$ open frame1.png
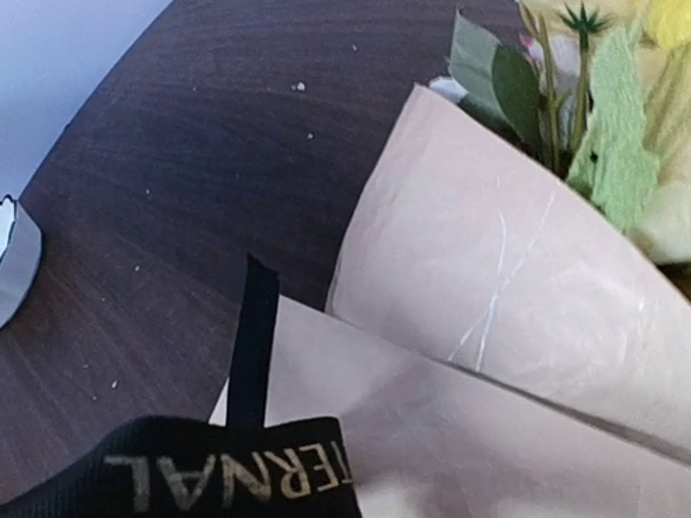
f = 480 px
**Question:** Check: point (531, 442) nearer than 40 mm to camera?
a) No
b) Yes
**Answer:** a

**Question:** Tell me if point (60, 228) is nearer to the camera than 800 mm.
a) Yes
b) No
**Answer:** a

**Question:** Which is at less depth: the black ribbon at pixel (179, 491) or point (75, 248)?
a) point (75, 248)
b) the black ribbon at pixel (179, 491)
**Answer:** b

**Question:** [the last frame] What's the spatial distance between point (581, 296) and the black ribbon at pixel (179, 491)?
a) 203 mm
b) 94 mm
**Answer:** b

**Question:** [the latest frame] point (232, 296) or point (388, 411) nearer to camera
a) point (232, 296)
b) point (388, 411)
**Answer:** b

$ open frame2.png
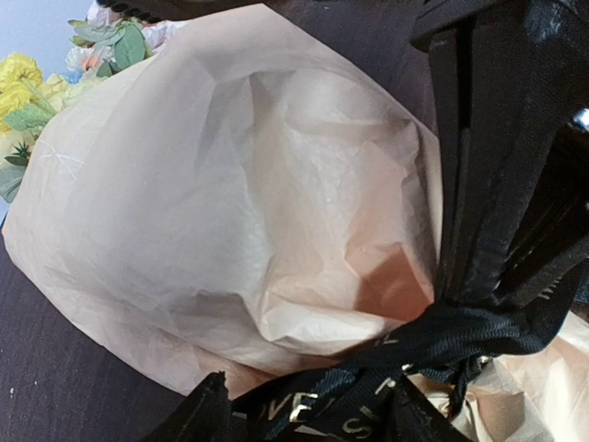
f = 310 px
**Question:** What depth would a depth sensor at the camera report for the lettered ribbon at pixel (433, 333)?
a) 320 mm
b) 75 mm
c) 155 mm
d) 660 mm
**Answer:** b

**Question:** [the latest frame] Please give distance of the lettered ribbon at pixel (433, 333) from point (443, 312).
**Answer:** 6 mm

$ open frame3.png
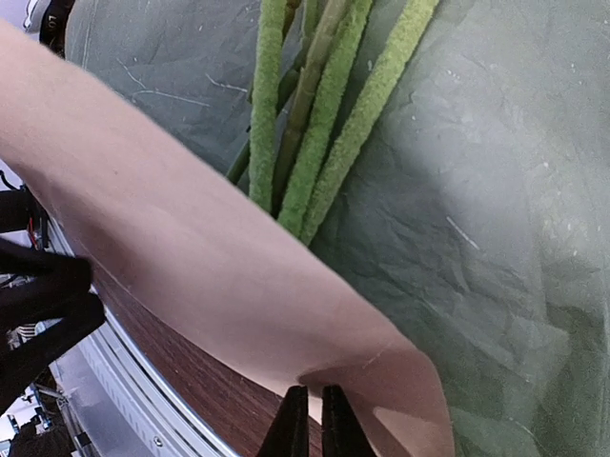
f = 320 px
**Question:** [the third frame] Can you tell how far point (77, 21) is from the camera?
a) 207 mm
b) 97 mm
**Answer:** a

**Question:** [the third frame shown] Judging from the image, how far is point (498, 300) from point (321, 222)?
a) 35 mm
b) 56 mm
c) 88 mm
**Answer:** b

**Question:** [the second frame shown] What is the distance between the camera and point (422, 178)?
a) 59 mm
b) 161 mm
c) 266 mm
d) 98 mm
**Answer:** d

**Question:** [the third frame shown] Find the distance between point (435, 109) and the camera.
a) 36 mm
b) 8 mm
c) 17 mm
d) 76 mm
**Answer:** d

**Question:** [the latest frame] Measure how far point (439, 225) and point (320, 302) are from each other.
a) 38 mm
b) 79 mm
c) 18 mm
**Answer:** a

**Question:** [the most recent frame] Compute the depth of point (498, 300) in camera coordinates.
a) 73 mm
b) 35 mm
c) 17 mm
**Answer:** a

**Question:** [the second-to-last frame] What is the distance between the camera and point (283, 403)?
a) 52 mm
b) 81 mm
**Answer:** b

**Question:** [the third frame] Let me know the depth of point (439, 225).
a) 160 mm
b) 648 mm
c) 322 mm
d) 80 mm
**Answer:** d

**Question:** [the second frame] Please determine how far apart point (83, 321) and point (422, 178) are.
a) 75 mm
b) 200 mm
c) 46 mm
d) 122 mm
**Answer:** b

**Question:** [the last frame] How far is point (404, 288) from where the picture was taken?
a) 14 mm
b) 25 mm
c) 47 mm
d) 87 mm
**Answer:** d

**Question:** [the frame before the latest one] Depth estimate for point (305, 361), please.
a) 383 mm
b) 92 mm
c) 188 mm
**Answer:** b

